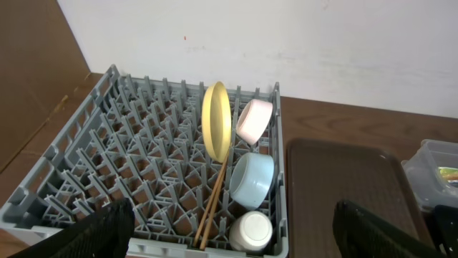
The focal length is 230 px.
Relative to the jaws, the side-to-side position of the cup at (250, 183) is 3.6 centimeters right.
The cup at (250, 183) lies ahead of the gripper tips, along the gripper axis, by 26.7 centimeters.
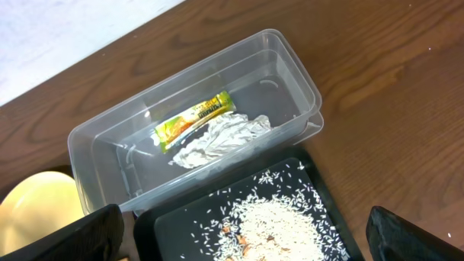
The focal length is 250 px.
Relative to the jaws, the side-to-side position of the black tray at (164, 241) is 11.7 centimeters left.
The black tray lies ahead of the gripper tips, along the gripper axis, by 19.9 centimeters.
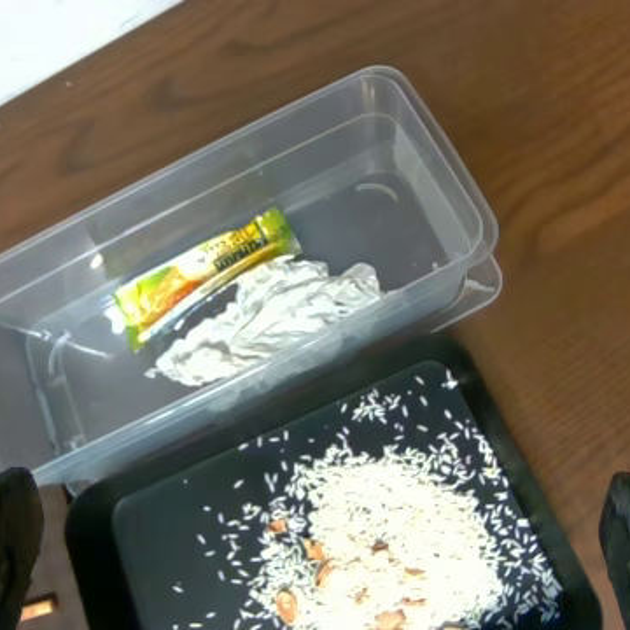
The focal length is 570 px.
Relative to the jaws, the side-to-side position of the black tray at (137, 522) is 11.8 centimeters left.
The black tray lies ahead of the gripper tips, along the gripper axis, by 21.1 centimeters.
